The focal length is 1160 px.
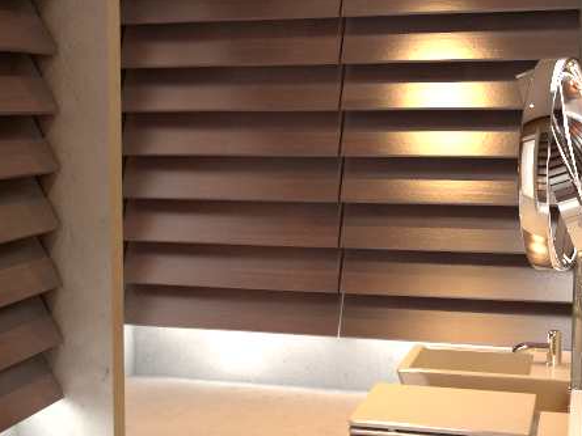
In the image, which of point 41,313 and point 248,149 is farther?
point 248,149

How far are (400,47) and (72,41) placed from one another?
156 cm

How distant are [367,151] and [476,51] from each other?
0.58m

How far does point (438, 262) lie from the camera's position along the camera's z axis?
4835mm

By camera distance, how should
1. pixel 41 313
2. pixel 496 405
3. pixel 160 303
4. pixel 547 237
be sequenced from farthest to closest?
1. pixel 160 303
2. pixel 41 313
3. pixel 496 405
4. pixel 547 237

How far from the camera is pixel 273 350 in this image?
5154mm

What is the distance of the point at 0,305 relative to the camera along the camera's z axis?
335cm

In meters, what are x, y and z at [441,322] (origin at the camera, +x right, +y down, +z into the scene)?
(0.61, 0.43, 4.82)

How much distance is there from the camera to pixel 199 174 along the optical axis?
503 centimetres

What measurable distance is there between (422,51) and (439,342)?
1.18 m

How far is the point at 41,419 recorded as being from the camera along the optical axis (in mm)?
3844

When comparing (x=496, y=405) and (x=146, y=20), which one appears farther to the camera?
(x=146, y=20)

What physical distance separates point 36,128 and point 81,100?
0.18m

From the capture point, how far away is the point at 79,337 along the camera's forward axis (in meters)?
3.78

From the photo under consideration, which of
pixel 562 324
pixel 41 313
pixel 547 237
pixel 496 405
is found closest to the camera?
pixel 547 237

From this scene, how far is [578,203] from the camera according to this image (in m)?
0.95

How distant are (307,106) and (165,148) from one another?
0.65 m

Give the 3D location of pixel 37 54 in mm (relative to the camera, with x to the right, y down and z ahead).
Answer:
(-824, -534, 3725)

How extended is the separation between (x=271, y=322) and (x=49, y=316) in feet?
4.59

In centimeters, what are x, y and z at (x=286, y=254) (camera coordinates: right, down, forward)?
(-2, 16, 499)

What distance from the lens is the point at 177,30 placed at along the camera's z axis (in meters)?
5.02

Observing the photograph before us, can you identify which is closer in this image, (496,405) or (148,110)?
(496,405)

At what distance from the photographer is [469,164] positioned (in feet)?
15.7
